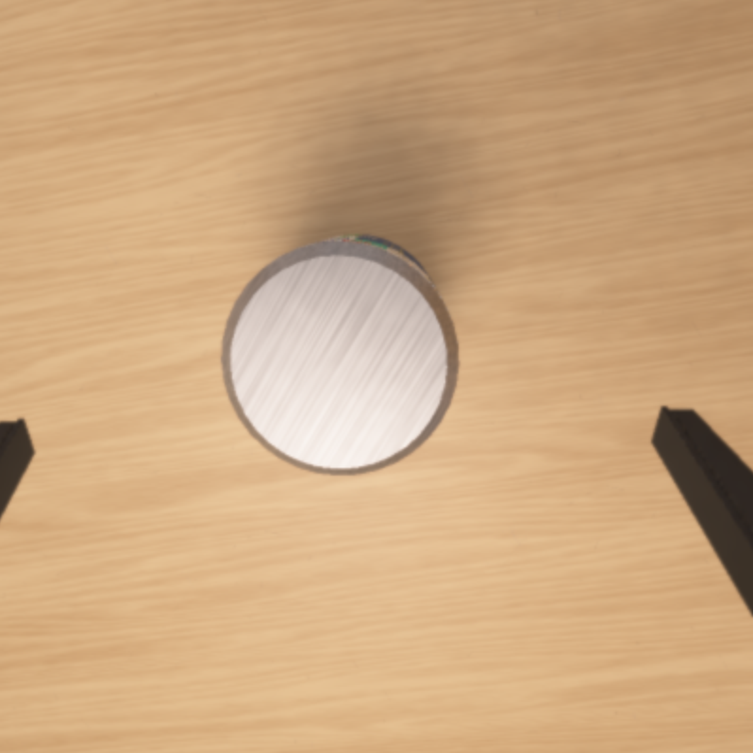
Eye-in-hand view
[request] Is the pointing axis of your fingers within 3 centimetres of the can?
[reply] no
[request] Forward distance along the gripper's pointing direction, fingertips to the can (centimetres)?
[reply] 9.5
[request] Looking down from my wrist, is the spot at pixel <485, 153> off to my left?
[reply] no
